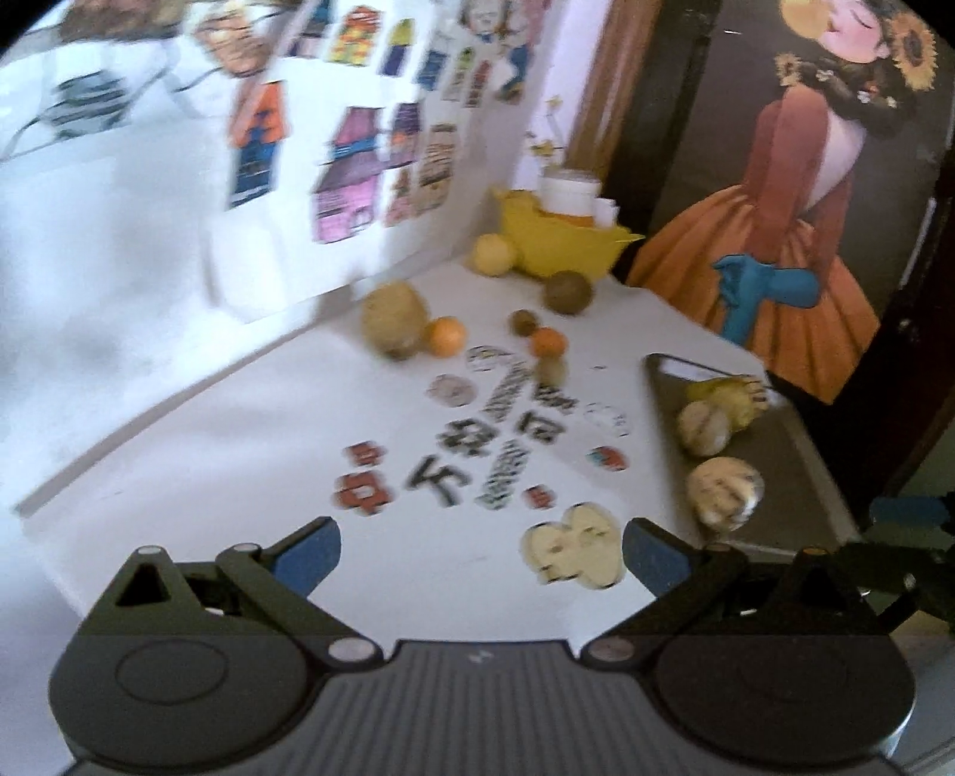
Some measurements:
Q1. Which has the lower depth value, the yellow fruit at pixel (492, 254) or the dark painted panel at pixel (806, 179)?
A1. The closer one is the yellow fruit.

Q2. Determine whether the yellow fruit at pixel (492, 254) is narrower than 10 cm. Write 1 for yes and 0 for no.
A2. 1

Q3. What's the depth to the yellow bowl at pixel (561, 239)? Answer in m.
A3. It's roughly 0.521 m from the lens.

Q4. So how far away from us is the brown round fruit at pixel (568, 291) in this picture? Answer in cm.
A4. Somewhere near 49.7 cm.

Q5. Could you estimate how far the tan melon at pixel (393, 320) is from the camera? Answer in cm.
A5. Its depth is about 32.2 cm.

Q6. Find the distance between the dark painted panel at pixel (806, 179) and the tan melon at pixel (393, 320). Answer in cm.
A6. ~88.2 cm

